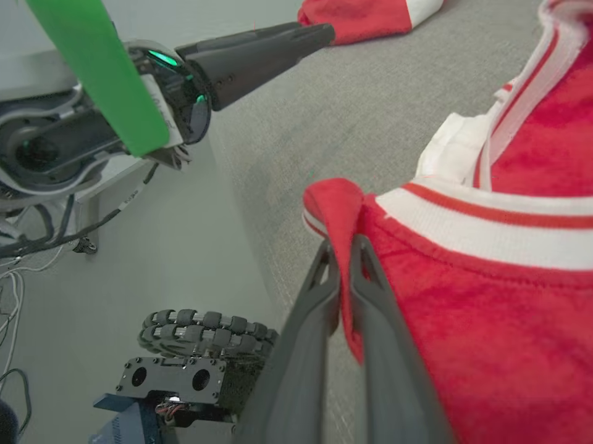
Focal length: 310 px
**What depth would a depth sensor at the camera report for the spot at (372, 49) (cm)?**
Along the camera's viewing axis, the spot at (372, 49) is 28.8 cm out.

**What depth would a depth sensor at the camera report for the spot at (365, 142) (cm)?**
Along the camera's viewing axis, the spot at (365, 142) is 21.6 cm out.

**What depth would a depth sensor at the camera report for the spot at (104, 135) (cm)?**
Along the camera's viewing axis, the spot at (104, 135) is 16.0 cm out.

